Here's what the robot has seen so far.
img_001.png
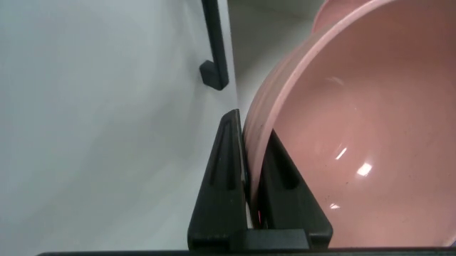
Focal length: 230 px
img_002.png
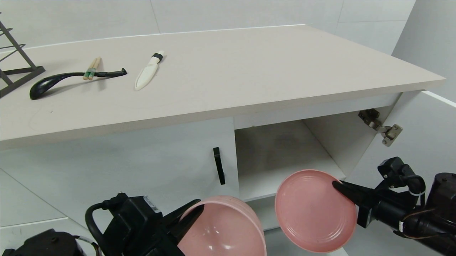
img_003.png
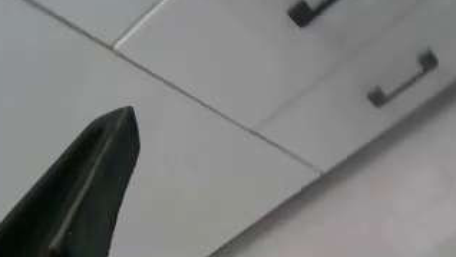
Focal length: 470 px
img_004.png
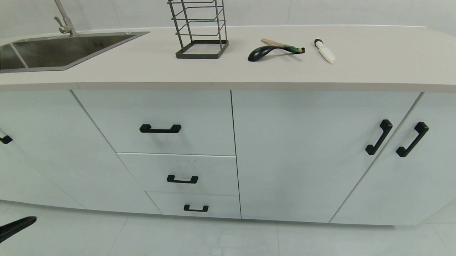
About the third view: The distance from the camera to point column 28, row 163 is 50 cm.
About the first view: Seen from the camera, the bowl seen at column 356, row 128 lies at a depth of 15 cm.
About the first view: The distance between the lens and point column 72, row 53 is 11 cm.
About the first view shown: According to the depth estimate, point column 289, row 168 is 8 cm from the camera.
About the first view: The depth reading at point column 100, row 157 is 16 cm.
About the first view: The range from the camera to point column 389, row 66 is 13 cm.
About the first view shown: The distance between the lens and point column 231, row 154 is 9 cm.
